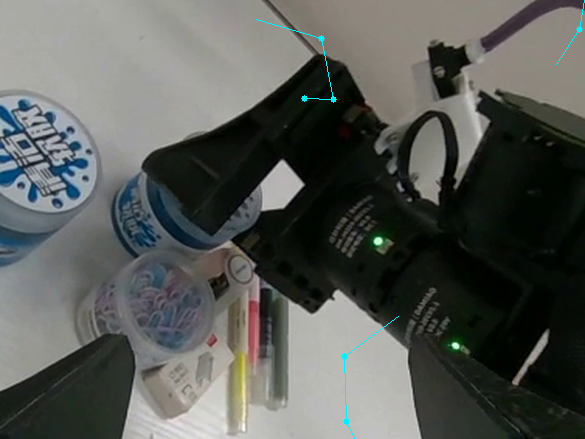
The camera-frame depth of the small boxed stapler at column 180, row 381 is 348 millimeters.
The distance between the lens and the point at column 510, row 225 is 228 millimeters.
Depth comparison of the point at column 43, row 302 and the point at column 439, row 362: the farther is the point at column 43, row 302.
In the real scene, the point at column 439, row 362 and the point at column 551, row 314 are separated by 128 millimeters, point to point.
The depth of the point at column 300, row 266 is 309 millimeters.
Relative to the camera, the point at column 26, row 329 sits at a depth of 310 millimeters.
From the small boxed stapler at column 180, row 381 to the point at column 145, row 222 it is 94 millimeters.
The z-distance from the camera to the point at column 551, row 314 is 226 millimeters.
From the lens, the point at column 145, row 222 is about 347 millimeters away.
